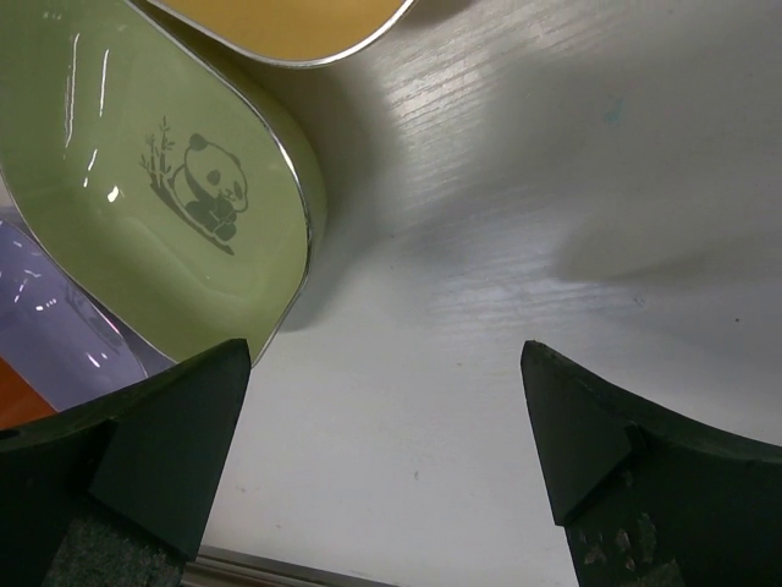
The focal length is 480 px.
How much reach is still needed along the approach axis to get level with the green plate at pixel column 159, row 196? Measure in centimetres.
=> Approx. 9.6 centimetres
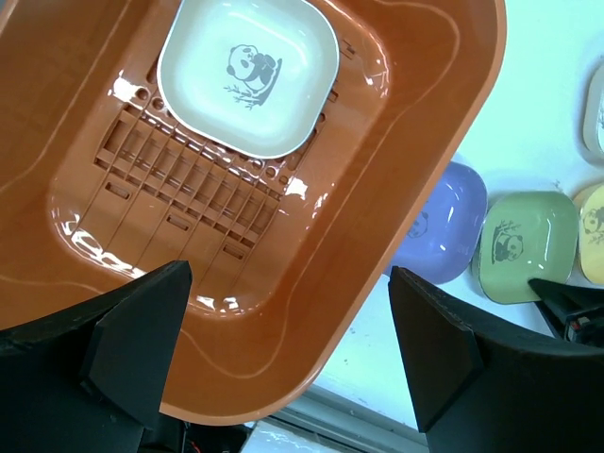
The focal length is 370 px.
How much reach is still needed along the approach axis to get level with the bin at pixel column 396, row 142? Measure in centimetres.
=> Approx. 19.4 centimetres
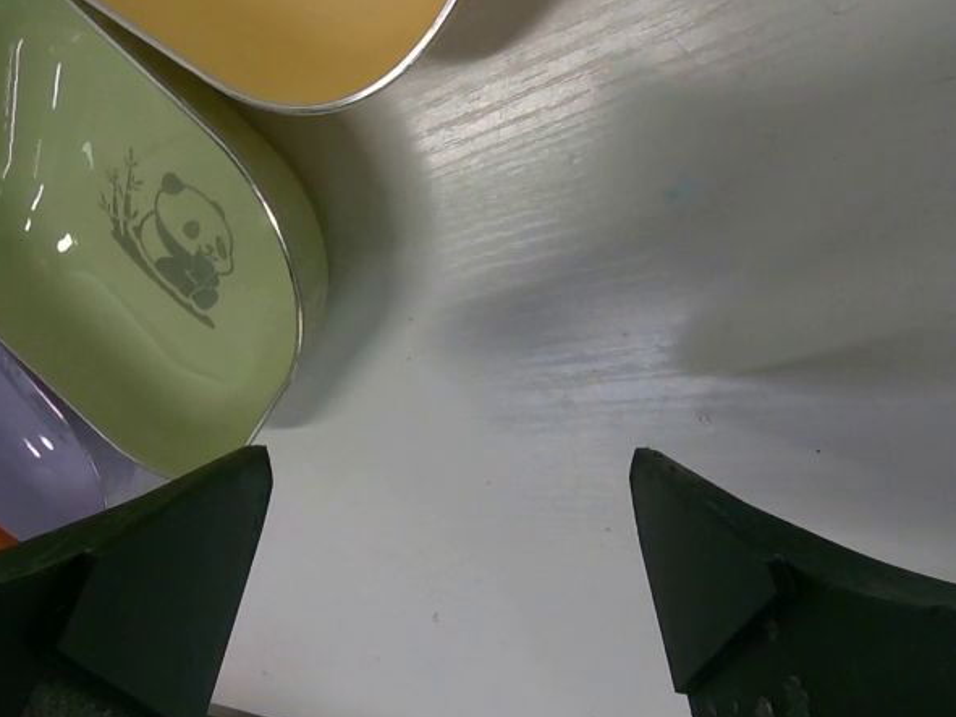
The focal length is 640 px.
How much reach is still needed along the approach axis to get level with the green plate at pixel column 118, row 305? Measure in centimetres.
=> Approx. 9.9 centimetres
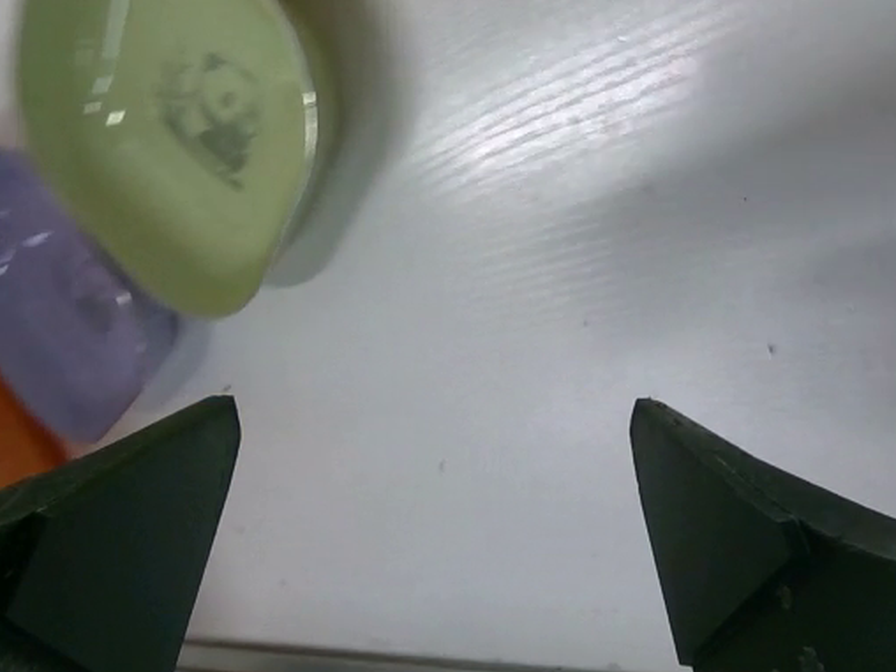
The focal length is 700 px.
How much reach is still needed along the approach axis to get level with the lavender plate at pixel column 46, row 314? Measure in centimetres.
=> Approx. 17.9 centimetres
